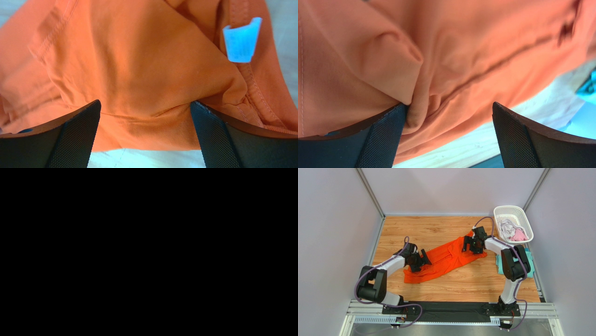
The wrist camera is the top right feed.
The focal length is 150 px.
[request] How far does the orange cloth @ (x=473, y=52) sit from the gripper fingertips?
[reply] About 58 mm.
